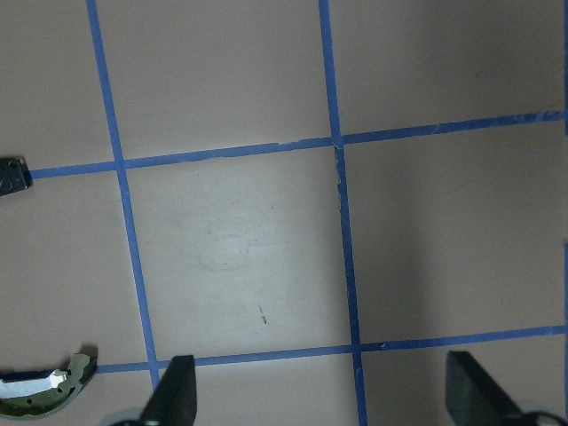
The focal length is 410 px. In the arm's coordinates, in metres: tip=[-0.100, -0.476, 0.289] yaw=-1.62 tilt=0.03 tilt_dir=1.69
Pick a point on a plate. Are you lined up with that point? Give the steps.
Plate: at (13, 175)
Going straight down, the gripper lands at: (308, 234)
Offset right in the image ≈ -0.321 m
Offset up in the image ≈ 0.072 m
Image right, in the arm's axes = (cos(yaw), sin(yaw)) = (cos(-1.62), sin(-1.62)) = (-0.049, -0.999)
Image up, in the arm's axes = (-sin(yaw), cos(yaw)) = (0.999, -0.049)
Move = offset right * image right + offset up * image up = -0.321 * (-0.049, -0.999) + 0.072 * (0.999, -0.049) = (0.088, 0.317) m
Goal = tip + move = (-0.100, -0.476) + (0.088, 0.317) = (-0.012, -0.159) m
Length of the move = sqrt(0.088^2 + 0.317^2) = 0.329 m
Lined up (within 0.02 m)? 0.329 >= 0.02, so no
